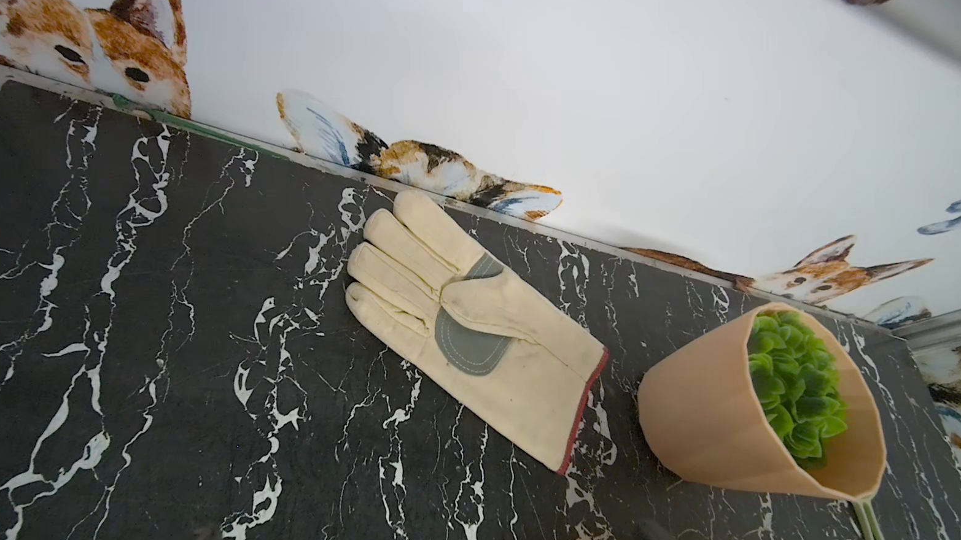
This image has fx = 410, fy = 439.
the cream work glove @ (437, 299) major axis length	24 centimeters
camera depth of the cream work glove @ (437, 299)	36 centimeters
